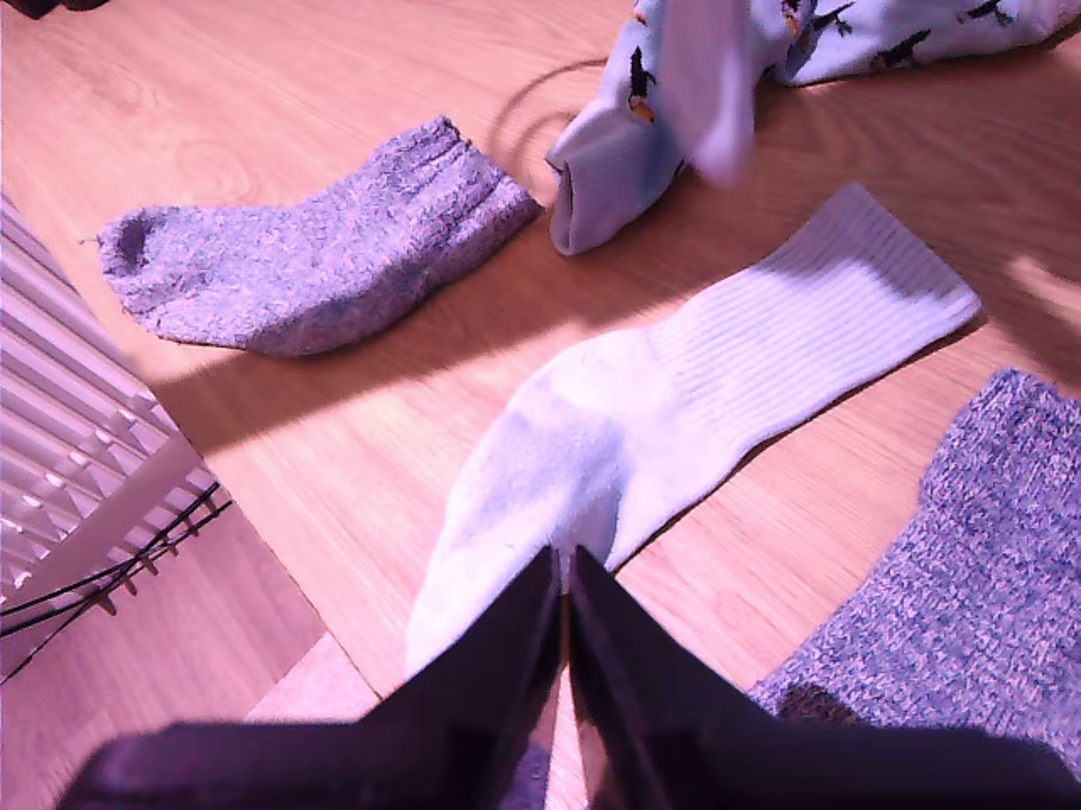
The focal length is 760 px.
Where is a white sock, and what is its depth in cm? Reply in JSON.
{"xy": [620, 434], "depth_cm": 27.1}
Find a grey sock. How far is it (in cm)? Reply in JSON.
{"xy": [309, 277], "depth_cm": 36.2}
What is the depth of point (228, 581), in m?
1.276
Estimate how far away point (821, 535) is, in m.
0.238
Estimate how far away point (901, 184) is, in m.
0.297
